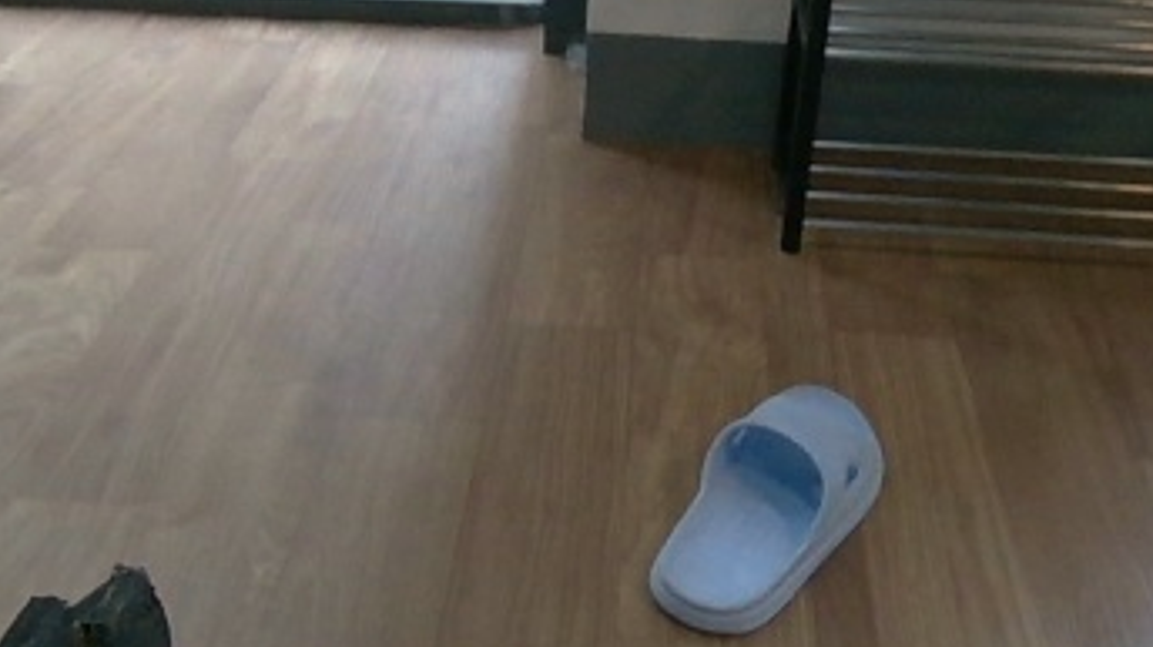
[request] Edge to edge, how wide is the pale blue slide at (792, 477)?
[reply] 103 millimetres
